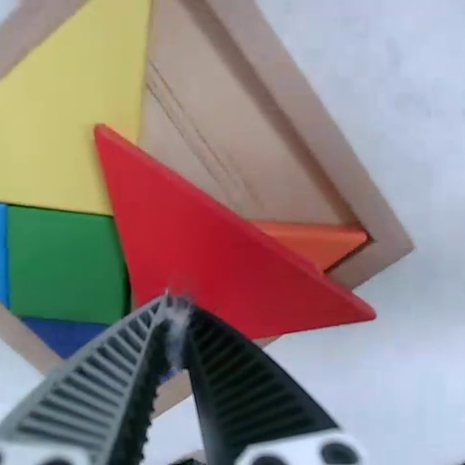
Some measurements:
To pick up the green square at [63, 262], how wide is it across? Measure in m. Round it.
0.03
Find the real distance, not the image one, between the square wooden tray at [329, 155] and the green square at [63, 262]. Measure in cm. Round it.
9
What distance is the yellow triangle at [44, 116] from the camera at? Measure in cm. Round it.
12
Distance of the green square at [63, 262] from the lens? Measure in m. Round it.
0.13
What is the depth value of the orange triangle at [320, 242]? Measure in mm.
131
